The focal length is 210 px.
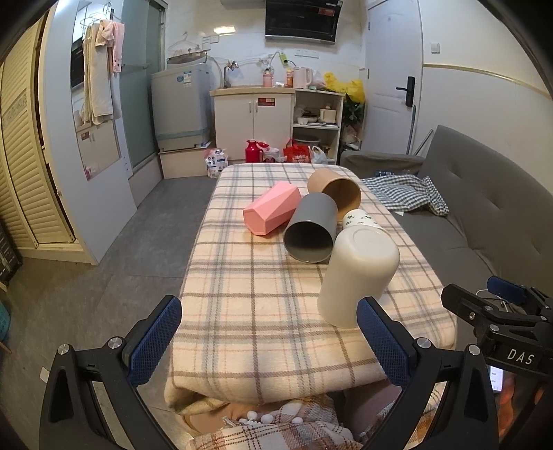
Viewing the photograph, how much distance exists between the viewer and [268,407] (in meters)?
0.17

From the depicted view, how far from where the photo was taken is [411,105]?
3.488 feet

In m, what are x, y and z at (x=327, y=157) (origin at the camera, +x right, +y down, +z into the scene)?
(0.615, -0.839, 2.082)

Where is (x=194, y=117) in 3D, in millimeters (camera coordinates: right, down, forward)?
(-641, -1031, 1548)

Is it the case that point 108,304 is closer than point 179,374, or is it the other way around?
point 179,374

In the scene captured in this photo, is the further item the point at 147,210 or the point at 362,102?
the point at 362,102

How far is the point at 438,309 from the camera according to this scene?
220 mm

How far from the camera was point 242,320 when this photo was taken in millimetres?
227

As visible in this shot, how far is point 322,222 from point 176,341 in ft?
0.75

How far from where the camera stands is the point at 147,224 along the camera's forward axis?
1.26 m

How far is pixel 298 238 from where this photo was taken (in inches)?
12.61

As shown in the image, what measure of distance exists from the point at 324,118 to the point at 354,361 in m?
2.14

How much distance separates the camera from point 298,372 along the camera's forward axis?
0.18 meters

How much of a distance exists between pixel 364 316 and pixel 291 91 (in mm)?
1949

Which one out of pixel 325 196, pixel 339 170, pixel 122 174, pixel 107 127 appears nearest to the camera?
pixel 325 196

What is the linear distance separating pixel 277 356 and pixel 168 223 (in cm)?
128.3

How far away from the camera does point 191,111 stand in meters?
1.51
